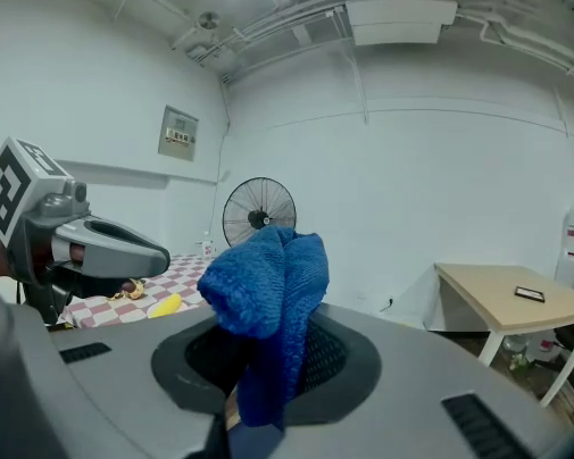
distance from camera to the surface at (198, 258) (m)?
about 1.24 m

Which lies at a shorter distance from the camera: the surface at (316, 130) or the surface at (241, 166)?
the surface at (316, 130)

Would the surface at (259, 173) be more than 0.8 m from the camera in this shot? Write 1 for yes and 0 for no.
1

What's the camera depth reading for the surface at (341, 236) (m)?
about 1.67 m

Next, the distance between the surface at (316, 130) and the surface at (259, 173). In m, please.
about 0.80 m

I need to know: is the surface at (310, 130) over 0.8 m from the camera? Write 1 for yes and 0 for no.
1

Distance between the surface at (310, 130) and the surface at (350, 74) please
In m, please.
about 0.78 m

